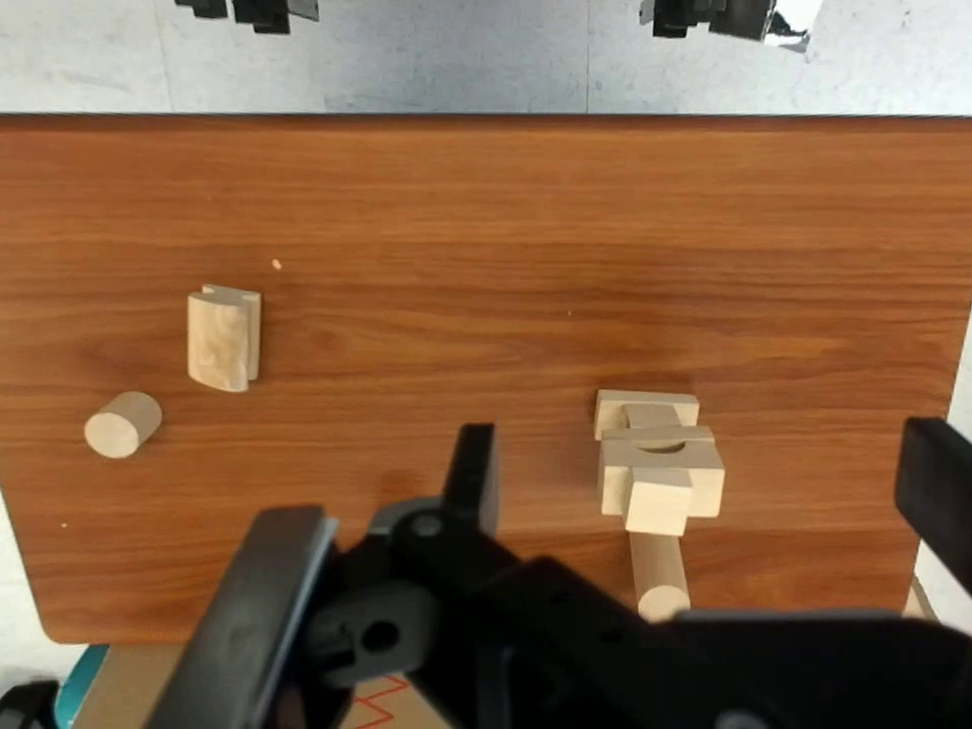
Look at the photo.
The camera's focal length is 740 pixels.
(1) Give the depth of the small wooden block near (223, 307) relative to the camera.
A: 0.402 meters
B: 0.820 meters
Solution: A: 0.402 meters
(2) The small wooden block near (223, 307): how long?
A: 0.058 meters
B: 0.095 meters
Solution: A: 0.058 meters
